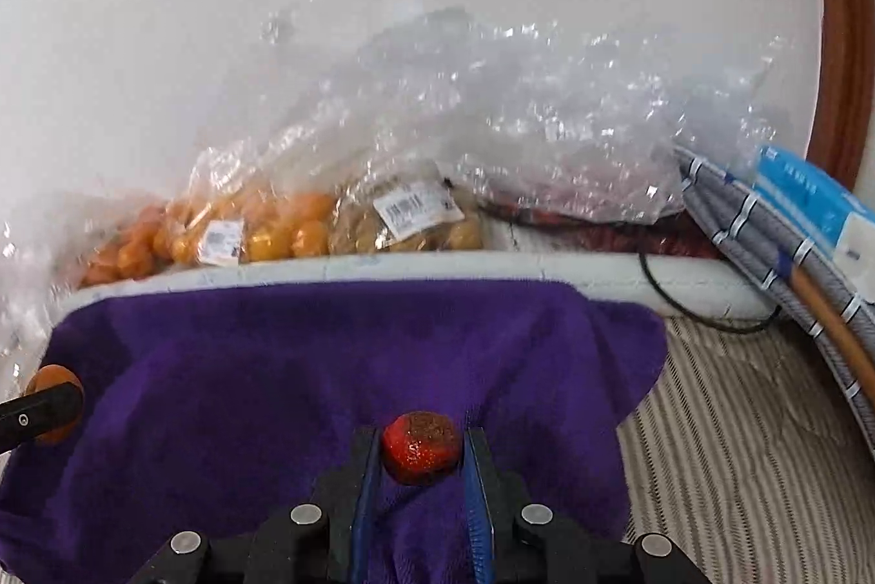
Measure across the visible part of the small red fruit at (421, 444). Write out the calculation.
True size ≈ 2.2 cm
Edge pixels: (411, 411), (432, 480)
Size in pixels = √((432 − 411)² + (480 − 411)²) = 72 px
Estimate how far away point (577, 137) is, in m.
0.24
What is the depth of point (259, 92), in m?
0.28
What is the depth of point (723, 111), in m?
0.23
